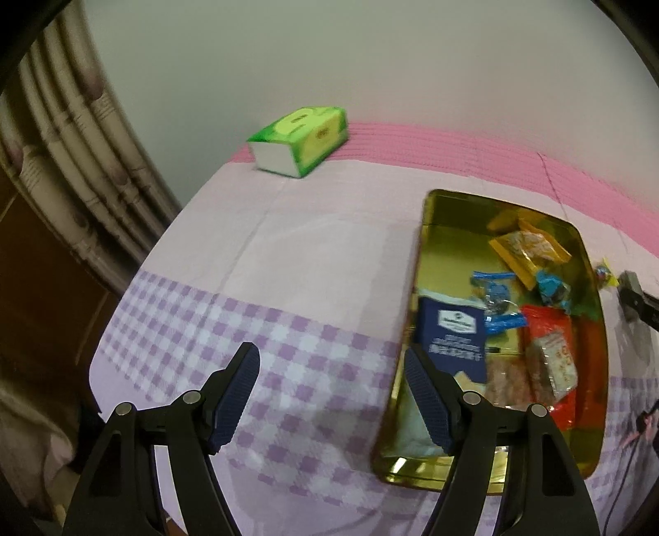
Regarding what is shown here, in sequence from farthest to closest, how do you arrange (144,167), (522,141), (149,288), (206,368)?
(144,167), (522,141), (149,288), (206,368)

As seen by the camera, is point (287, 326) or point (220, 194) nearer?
point (287, 326)

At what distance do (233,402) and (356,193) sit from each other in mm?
273

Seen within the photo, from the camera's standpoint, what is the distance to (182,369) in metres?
0.204

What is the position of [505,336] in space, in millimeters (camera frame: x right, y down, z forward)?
(146, 47, 171)

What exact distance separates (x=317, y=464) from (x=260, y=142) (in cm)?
38.1

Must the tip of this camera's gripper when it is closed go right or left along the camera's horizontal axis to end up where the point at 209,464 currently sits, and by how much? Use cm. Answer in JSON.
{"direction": "left", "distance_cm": 3.2}

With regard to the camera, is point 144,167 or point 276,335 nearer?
point 276,335

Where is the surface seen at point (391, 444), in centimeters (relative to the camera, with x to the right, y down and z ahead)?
(3.5, 9.3, 11.9)

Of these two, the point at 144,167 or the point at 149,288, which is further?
the point at 144,167

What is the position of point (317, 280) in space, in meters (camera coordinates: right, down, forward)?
(-0.012, 0.001, 0.234)

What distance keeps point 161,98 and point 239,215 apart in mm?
559

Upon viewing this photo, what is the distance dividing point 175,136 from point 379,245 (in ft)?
2.347

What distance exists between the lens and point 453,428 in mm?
62

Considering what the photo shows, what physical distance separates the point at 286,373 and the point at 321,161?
0.298 m

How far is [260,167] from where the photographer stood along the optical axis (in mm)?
362

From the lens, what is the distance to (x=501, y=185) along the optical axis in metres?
0.272

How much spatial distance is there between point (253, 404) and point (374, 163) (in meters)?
0.326

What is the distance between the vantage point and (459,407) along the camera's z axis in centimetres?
6.8

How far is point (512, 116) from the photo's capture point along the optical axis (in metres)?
0.281

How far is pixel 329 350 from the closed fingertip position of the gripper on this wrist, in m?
0.068

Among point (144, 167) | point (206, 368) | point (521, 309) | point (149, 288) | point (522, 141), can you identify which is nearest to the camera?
point (521, 309)

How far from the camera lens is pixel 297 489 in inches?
5.34

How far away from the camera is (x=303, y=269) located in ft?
0.798

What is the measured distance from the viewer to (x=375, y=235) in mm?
255

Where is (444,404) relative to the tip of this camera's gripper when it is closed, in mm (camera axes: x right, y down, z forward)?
(38, 6, -61)

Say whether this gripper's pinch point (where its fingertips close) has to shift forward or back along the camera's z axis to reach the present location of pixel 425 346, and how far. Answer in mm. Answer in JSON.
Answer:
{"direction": "forward", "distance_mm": 20}
